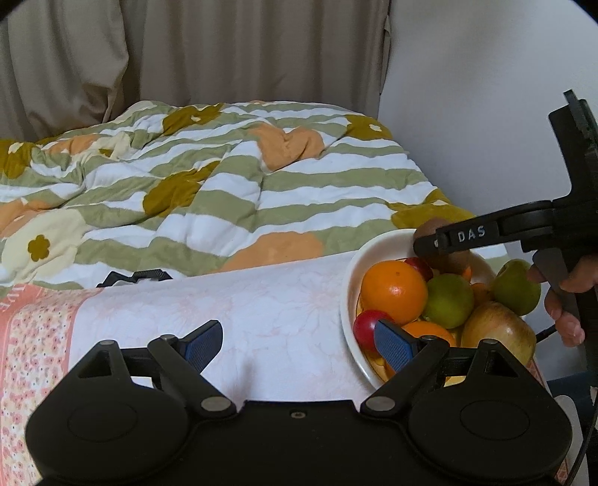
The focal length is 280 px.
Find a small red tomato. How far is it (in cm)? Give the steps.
Pixel: (364, 324)
Edge pixels: (360, 346), (378, 310)
Size in the image = √((378 - 360)² + (346 - 310)²) = 40 px
Actual size ≈ 3.0 cm
Depth = focal length · actual size / size in the image = 280 · 3.0 / 40 = 21.0 cm
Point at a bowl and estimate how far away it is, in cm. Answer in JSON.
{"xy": [393, 245], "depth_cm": 27.8}
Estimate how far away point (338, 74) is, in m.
1.123
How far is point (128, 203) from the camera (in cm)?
56.4
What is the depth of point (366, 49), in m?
0.987
